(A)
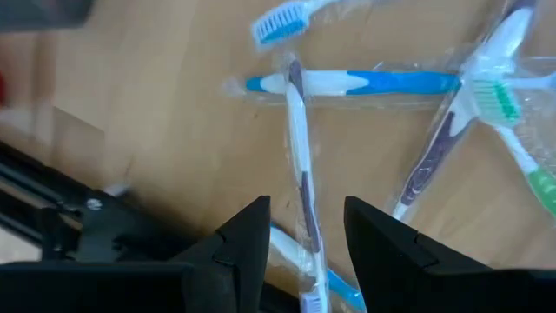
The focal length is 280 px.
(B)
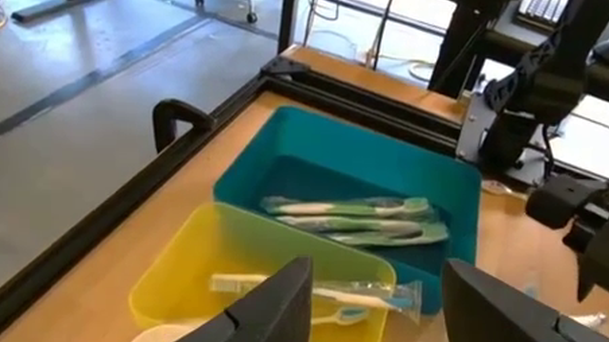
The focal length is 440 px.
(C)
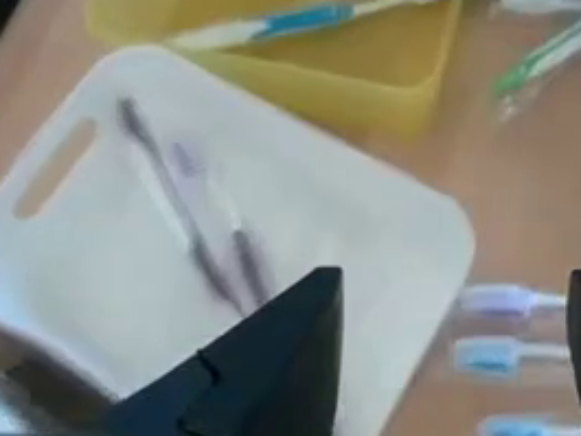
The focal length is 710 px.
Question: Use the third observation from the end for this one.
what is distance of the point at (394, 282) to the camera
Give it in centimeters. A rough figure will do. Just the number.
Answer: 7

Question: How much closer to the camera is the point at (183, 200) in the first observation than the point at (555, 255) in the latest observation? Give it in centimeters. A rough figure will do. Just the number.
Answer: 13

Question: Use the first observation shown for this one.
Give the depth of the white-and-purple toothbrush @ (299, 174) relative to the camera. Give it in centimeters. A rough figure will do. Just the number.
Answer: 17

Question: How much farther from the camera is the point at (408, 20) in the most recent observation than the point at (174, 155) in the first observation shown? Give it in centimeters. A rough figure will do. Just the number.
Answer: 20

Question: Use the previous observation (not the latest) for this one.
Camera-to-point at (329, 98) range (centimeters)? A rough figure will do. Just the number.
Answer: 67

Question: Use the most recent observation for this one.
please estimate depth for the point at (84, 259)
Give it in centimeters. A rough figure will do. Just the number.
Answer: 39

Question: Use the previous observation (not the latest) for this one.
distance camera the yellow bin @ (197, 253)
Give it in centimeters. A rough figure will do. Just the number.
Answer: 40

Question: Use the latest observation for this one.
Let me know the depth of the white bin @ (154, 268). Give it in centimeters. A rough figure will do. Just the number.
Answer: 38

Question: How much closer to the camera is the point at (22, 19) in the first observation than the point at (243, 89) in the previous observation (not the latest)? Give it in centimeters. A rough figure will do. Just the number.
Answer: 48

